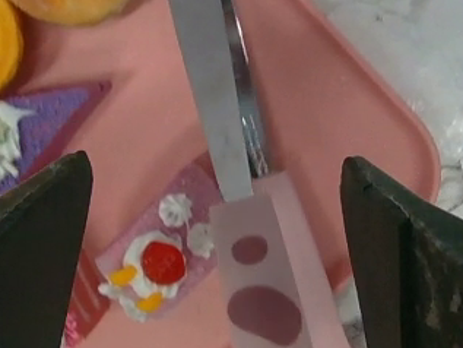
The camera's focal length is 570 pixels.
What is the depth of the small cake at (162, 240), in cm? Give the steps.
True size ≈ 3.3 cm
Opposite edges: (139, 218), (201, 278)
Size in the image = √((201 - 139)² + (278 - 218)²) = 86 px
Distance = focal length · true size / size in the image = 570 · 3.3 / 86 = 21.9 cm
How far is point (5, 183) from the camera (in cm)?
22.9
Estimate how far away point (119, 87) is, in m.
0.248
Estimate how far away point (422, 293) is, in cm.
8.4
